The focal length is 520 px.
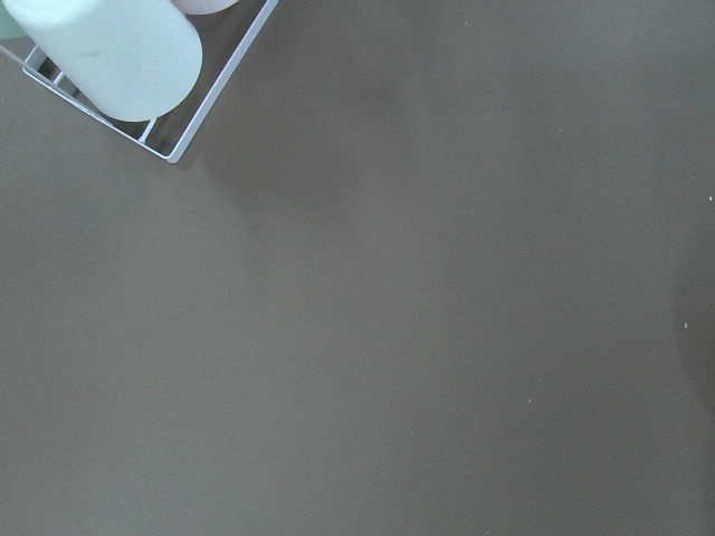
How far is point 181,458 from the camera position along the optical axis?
0.38 meters

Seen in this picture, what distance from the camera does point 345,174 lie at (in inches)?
15.24

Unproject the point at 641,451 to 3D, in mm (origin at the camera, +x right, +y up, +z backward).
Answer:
(208, -132, -379)

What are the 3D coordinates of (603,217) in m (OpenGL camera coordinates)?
(0.183, 0.040, -0.388)

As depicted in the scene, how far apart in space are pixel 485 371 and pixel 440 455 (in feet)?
0.23

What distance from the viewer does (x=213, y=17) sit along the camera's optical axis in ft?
1.28

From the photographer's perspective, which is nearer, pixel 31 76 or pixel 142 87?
pixel 142 87

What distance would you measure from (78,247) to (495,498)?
356 mm

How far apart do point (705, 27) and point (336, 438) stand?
0.42 metres

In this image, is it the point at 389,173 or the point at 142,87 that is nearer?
the point at 142,87

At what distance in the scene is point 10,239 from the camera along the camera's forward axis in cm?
38.2

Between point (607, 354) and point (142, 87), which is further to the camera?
point (607, 354)

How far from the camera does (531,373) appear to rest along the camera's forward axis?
38.1 centimetres

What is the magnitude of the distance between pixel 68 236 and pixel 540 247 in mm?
348

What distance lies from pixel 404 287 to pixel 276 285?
0.311 ft

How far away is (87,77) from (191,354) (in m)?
0.20

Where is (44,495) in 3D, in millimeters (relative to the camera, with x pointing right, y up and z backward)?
(-227, -162, -373)

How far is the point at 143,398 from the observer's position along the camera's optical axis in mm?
378

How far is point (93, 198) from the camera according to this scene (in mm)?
384

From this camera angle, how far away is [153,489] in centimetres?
37.4

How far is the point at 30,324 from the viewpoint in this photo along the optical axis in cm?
37.9
